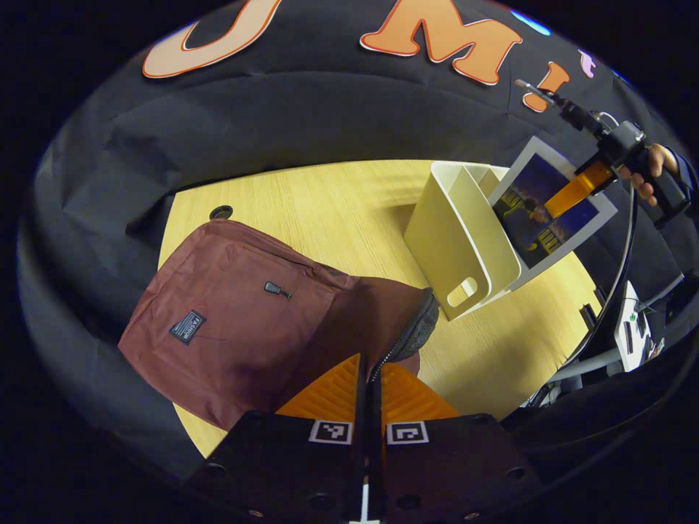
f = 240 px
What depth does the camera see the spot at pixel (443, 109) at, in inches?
Maybe 17.8 in.

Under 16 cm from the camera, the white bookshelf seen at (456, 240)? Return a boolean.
False

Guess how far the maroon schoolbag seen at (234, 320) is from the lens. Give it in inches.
Roughly 10.8 in.

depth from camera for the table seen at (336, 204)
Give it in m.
Its depth is about 0.535 m.

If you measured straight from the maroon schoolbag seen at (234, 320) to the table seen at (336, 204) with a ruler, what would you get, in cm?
Just about 37.6 cm.

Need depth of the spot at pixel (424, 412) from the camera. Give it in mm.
Roughly 73 mm.

